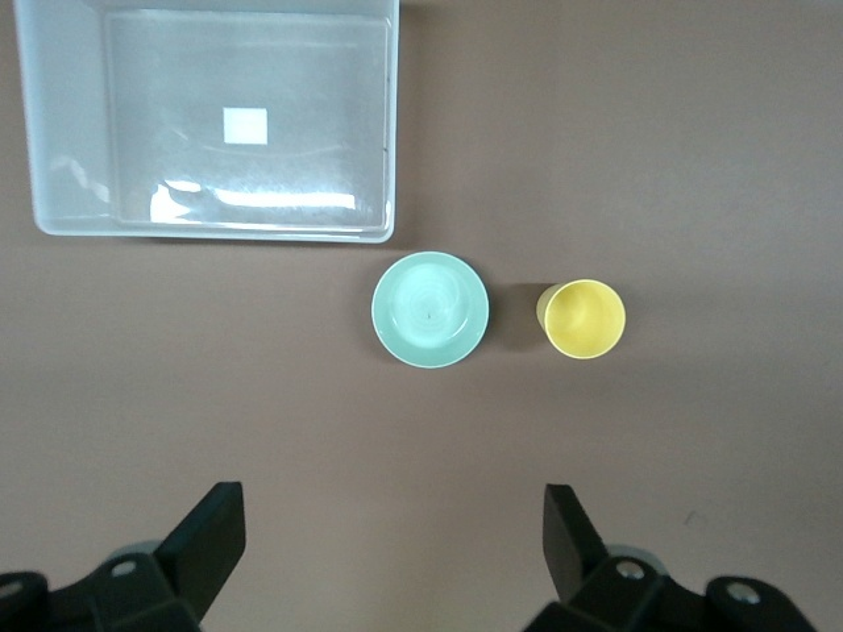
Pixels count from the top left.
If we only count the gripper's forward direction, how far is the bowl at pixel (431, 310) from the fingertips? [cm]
40.3 centimetres
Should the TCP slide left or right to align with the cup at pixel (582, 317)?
Right
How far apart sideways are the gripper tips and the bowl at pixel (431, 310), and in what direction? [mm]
16 millimetres right
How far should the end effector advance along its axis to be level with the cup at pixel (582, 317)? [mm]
398 millimetres
